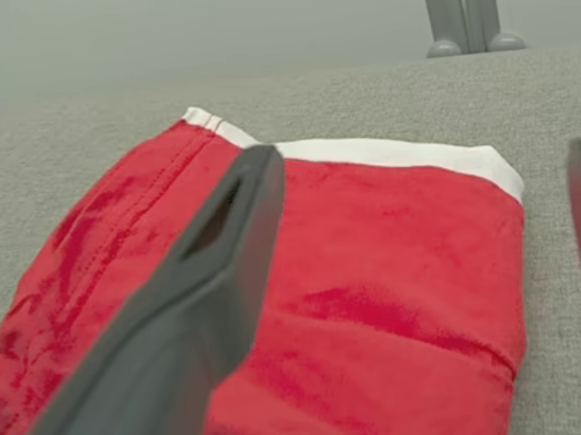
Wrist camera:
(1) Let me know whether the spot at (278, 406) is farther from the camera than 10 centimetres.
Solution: Yes
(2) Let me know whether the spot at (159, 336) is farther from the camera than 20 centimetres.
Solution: No
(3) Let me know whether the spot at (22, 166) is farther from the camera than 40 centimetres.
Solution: Yes
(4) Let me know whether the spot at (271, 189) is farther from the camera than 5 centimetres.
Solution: Yes
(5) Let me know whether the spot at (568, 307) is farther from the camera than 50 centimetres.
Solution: No
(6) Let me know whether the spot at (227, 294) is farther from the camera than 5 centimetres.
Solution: Yes
